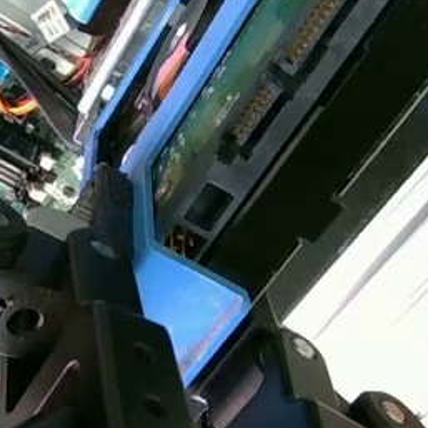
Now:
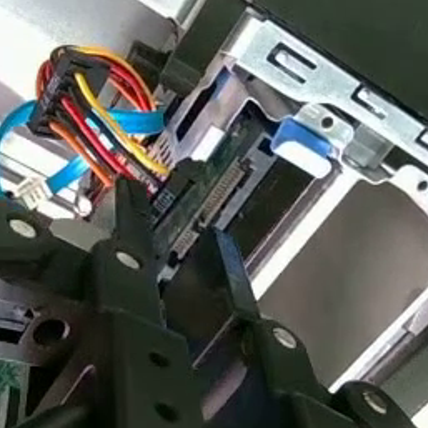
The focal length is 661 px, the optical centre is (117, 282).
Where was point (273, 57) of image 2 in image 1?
out of view
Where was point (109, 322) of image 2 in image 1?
on the gripper
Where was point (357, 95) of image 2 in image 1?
out of view
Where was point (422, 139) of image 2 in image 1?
out of view
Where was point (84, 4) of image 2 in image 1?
out of view
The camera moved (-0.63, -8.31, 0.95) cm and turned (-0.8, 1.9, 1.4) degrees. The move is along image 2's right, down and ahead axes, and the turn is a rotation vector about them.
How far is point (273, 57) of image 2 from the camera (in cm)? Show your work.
Same point in image 1: out of view, so can't triangulate
Depth: about 15.6 cm
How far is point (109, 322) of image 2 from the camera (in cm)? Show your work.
Same point in image 1: it moves with the camera, so can't triangulate
Depth: about 9.6 cm
